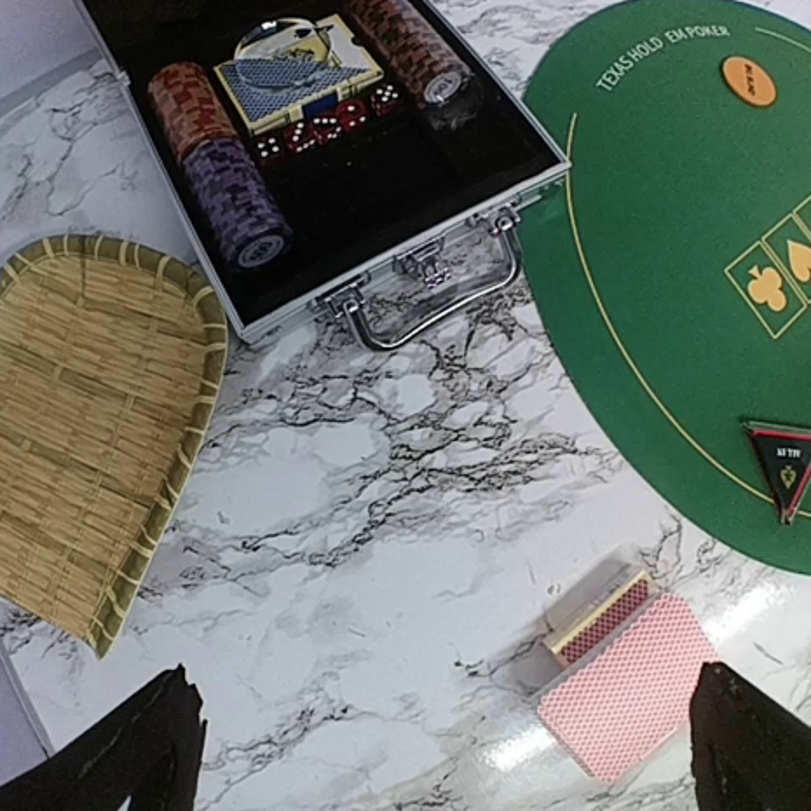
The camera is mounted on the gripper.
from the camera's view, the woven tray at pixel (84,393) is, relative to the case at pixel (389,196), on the left.
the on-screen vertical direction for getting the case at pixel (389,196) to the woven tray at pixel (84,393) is down
